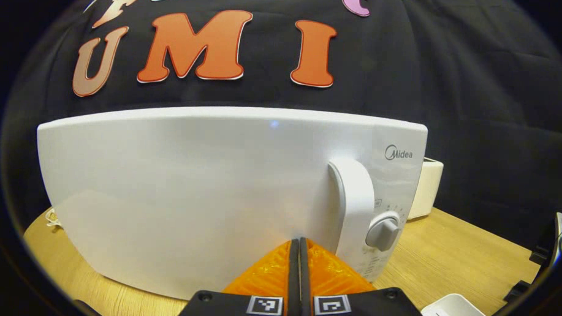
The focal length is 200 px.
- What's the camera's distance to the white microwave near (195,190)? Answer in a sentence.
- From the viewpoint of this photo, the white microwave near (195,190) is 12.7 cm away.
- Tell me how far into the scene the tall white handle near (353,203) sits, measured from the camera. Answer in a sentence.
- The tall white handle near (353,203) appears at a camera distance of 12.0 cm.
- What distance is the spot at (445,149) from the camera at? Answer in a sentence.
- From the lens, the spot at (445,149) is about 52.5 cm away.
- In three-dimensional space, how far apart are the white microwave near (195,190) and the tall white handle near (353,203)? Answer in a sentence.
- Between the white microwave near (195,190) and the tall white handle near (353,203), the distance is 10.8 cm.
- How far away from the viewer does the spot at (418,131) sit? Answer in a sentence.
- The z-distance from the camera to the spot at (418,131) is 14.3 cm.
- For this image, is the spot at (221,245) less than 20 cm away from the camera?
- Yes.
